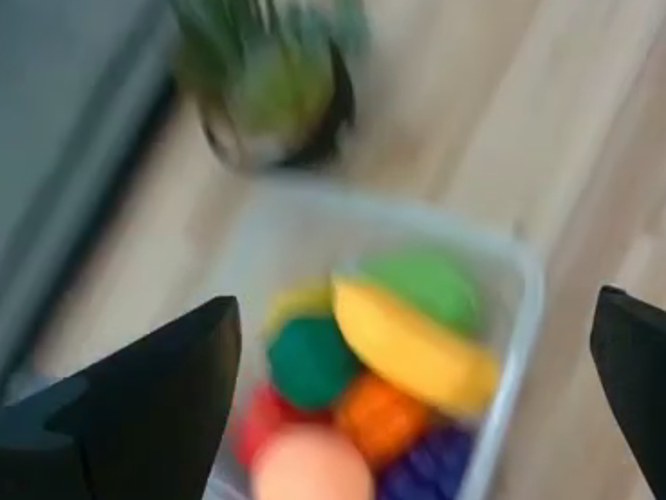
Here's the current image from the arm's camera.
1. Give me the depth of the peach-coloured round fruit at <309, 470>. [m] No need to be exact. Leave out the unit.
0.25
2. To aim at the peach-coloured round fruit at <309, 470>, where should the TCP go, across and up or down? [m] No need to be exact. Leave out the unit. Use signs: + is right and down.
(-0.03, +0.13)
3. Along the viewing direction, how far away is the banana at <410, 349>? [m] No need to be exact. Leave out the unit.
0.26
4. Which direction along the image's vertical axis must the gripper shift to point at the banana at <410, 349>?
down
